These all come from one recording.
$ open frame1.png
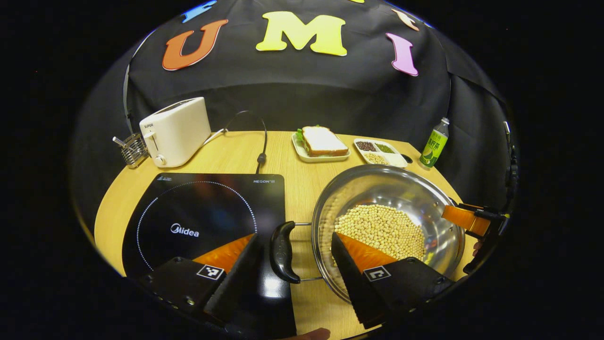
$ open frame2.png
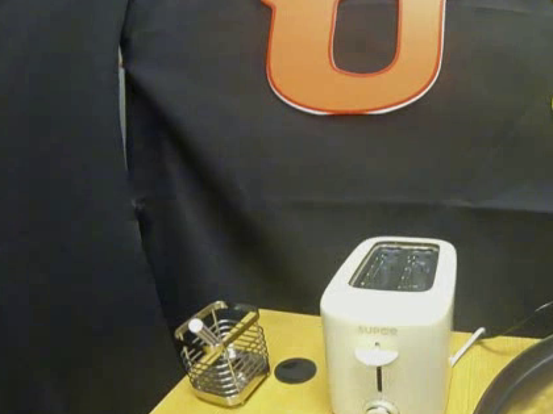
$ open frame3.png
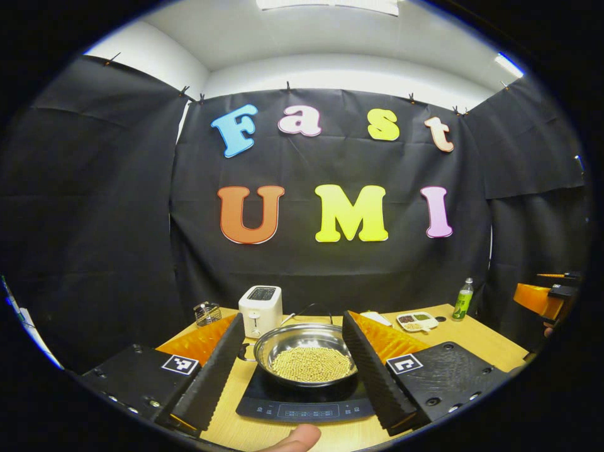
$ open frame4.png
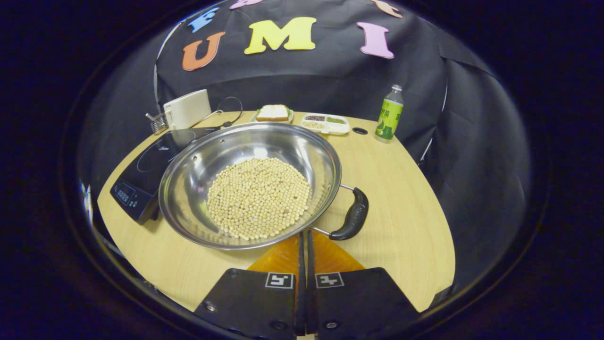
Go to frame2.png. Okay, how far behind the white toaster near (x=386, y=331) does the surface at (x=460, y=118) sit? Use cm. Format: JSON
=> {"estimate_cm": 25.8}
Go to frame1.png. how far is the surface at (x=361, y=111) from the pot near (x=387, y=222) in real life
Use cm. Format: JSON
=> {"estimate_cm": 52.1}
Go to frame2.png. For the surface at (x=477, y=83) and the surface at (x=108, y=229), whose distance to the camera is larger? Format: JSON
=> {"estimate": "surface at (x=108, y=229)"}
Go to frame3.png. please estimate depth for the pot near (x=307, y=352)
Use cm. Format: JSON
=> {"estimate_cm": 41.2}
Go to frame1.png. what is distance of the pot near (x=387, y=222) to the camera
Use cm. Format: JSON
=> {"estimate_cm": 19.7}
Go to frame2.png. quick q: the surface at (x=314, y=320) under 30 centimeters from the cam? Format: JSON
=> {"estimate": false}
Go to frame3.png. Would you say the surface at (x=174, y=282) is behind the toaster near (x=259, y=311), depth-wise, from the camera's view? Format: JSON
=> {"estimate": true}
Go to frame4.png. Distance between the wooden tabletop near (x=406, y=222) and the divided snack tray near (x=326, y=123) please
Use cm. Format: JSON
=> {"estimate_cm": 40.9}
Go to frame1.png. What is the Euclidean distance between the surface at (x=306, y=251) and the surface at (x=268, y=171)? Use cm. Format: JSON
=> {"estimate_cm": 19.3}
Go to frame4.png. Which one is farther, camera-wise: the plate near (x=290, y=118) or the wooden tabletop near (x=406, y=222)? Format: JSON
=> {"estimate": "plate"}
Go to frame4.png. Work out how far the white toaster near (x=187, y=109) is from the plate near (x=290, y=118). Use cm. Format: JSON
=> {"estimate_cm": 43.9}
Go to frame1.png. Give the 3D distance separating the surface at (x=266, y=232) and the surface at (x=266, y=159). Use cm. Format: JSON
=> {"estimate_cm": 22.5}
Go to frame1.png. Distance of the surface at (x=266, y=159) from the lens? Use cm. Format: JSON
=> {"estimate_cm": 34.6}
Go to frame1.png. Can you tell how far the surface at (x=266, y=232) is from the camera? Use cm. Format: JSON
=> {"estimate_cm": 15.6}
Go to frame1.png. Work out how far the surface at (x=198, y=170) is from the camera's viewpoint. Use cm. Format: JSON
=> {"estimate_cm": 29.3}
